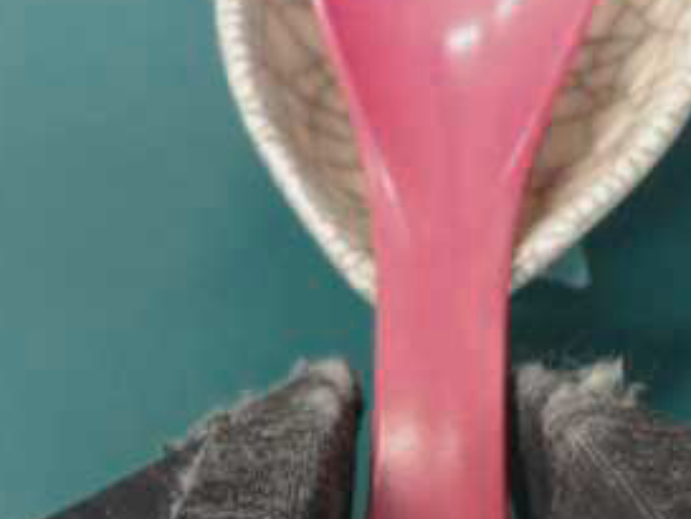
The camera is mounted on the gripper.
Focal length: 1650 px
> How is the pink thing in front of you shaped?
It has a narrow, straight handle that flares out wider toward the top of the view.
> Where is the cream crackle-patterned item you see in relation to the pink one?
The cream dish is underneath the pink spoon.
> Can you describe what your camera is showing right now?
A pink spoon extends over a cream dish with a crackled pattern on a teal surface, with its handle between my two grey, frayed-looking gripper fingers.
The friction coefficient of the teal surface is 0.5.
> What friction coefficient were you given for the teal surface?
It is 0.5.
> Pixel (307, 175) vs pixel (24, 34): is the first one nearer the camera? True or false?
true
